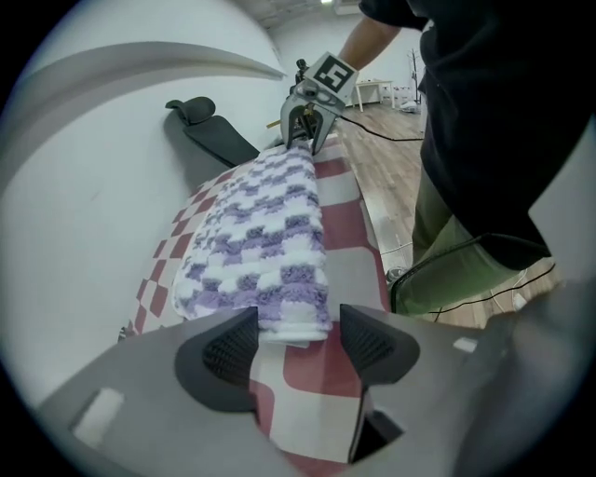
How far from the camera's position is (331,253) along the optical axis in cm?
15.3

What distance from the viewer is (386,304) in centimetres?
10.6

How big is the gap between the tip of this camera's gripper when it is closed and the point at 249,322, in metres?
0.054

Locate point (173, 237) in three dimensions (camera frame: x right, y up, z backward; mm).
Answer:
(-378, 1, -346)

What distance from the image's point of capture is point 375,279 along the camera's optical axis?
12.1cm

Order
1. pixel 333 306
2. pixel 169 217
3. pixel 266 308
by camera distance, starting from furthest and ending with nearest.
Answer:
pixel 169 217, pixel 333 306, pixel 266 308

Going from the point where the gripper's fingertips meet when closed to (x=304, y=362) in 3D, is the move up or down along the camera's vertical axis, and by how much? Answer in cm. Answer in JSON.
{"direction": "down", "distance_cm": 5.9}

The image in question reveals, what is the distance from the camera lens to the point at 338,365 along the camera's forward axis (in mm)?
91

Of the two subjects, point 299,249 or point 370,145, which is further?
point 370,145

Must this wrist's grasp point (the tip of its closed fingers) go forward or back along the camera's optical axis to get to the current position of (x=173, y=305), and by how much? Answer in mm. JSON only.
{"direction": "forward", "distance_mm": 77}

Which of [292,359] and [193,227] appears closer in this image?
[292,359]

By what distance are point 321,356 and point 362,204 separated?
179 mm

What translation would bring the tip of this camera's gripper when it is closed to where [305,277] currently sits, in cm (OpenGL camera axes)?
(-0.2, 2.4, 0.9)

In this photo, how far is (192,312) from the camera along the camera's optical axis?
0.136 metres

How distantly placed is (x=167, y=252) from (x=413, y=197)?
160.0 centimetres

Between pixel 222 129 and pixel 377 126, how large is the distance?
281.6cm

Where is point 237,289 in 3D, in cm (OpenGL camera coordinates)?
(-5.1, -4.4, -10.9)

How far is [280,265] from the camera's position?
109 mm

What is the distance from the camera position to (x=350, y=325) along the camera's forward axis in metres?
0.075

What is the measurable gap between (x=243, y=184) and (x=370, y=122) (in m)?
3.410

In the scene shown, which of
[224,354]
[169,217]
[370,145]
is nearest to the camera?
[224,354]

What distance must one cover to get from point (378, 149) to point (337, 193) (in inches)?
80.26

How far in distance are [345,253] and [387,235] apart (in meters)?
0.990

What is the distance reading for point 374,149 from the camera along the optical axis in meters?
1.581

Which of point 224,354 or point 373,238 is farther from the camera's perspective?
point 373,238

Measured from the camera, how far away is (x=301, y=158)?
236 mm

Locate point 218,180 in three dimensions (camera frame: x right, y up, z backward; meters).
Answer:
(-0.293, 0.212, -0.458)
